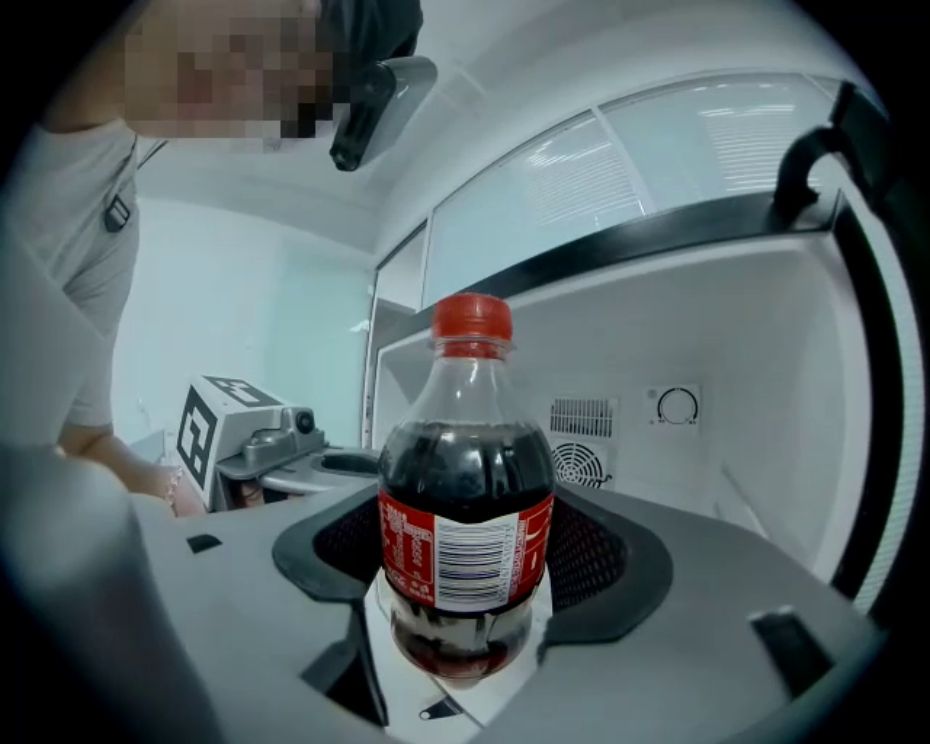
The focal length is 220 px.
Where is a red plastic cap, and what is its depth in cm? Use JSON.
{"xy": [459, 316], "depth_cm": 8.3}
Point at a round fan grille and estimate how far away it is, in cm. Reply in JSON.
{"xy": [579, 465], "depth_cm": 25.5}
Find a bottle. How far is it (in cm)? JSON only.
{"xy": [467, 477], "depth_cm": 6.6}
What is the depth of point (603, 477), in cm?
23.0
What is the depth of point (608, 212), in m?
0.503
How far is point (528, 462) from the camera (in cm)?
7.6
